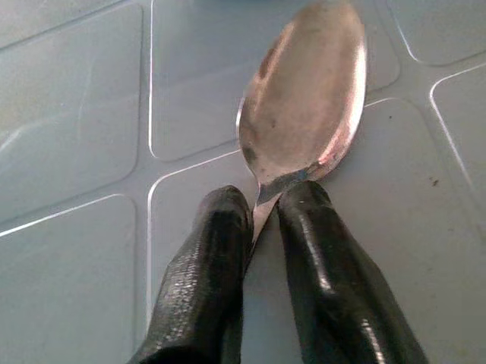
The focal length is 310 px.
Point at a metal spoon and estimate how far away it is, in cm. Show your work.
Location: (304, 114)
Endpoints: (246, 90), (349, 148)
Apparent span = sqrt((349 - 246)^2 + (148 - 90)^2) = 118 px
Physical span ≈ 4.4 cm
Distance from the camera = focal length * physical span / apparent span = 310 * 4.4 / 118 = 11.6 cm
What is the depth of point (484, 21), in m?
0.107
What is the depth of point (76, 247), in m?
0.112
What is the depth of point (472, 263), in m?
0.085
